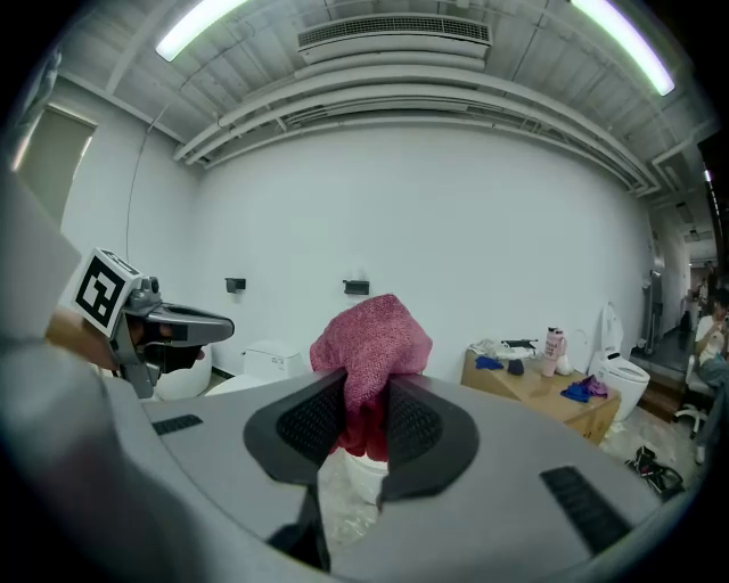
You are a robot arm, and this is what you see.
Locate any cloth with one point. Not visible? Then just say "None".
(x=373, y=338)
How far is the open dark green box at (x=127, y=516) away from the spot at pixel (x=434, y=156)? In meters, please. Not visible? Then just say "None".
None
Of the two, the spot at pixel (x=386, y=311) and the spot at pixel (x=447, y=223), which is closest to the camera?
spot at pixel (x=386, y=311)
